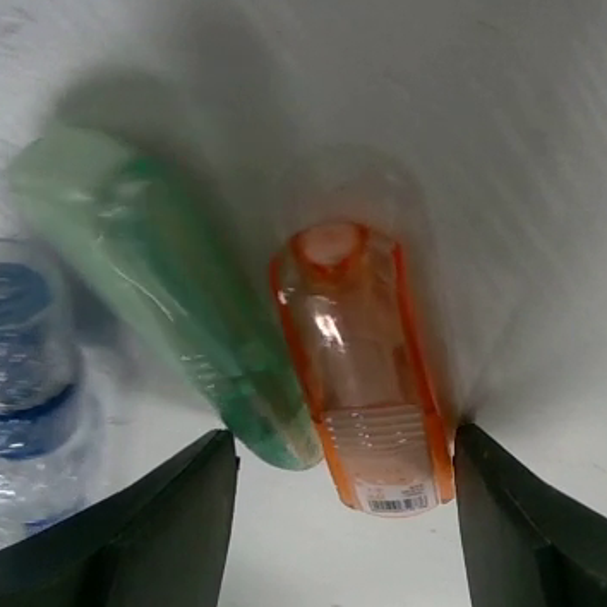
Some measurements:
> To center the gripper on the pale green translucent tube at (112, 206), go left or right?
left
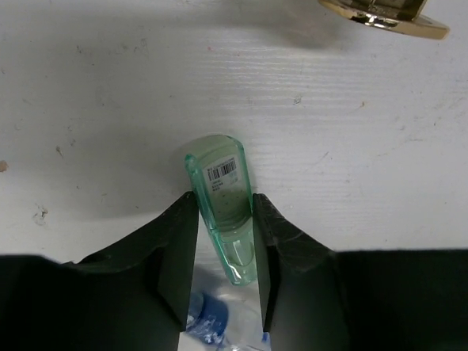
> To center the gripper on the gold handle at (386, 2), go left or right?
right
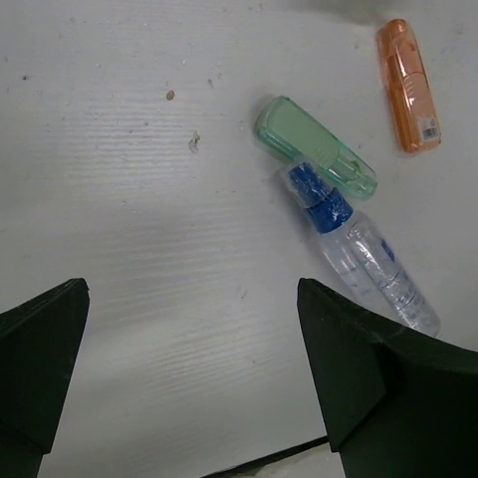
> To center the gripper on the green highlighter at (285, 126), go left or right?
right
